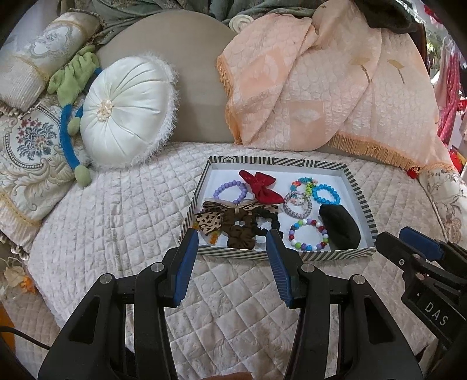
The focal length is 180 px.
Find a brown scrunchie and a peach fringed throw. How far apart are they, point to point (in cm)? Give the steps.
Brown scrunchie: pixel (240, 235), depth ~ 26.1 cm
Peach fringed throw: pixel (305, 83), depth ~ 37.8 cm
Gap in the image plane ~ 38.8 cm
Depth gap = 37.8 - 26.1 = 11.7 cm
Distance = sqrt(gap in the image plane**2 + depth gap**2) = sqrt(38.8**2 + 11.7**2) = 40.5 cm
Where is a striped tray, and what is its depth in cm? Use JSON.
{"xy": [221, 169], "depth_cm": 42.1}
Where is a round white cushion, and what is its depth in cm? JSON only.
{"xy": [128, 108], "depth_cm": 39.2}
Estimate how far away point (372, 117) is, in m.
0.348
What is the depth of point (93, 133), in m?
0.418
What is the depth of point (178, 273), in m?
0.074
